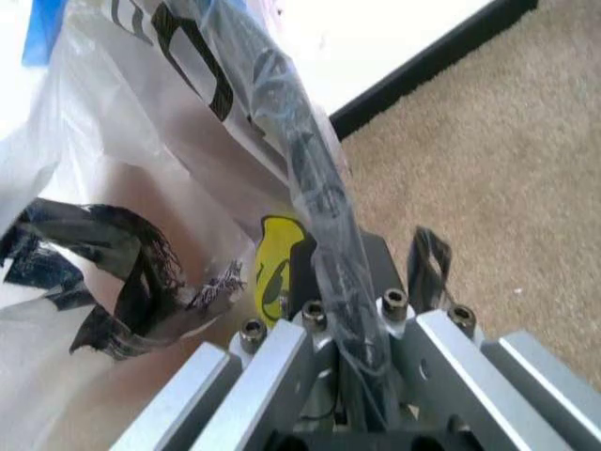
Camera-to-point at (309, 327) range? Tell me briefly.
The depth is 0.092 m.
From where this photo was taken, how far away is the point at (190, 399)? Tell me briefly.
Maybe 0.067 m.
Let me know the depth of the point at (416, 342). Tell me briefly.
About 0.081 m.
